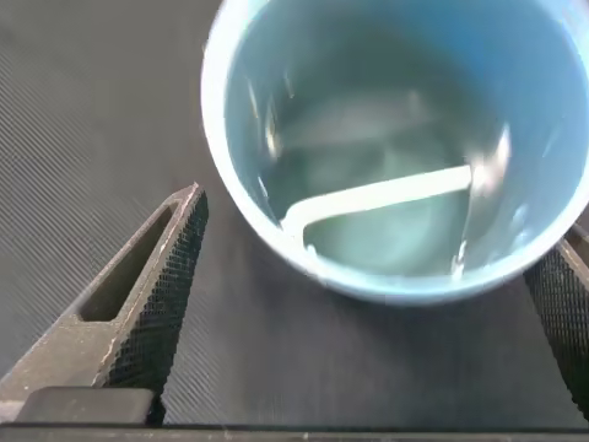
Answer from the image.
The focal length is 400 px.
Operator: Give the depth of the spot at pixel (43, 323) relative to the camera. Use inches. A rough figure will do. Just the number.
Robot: 7
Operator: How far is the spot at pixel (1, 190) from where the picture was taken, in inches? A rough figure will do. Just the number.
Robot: 7
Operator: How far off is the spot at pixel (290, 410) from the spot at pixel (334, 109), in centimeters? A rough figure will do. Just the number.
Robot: 12
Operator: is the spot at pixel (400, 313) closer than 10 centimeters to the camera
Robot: no
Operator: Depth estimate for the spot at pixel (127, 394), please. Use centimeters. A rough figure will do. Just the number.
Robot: 7
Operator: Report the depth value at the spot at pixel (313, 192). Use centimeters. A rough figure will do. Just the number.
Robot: 15
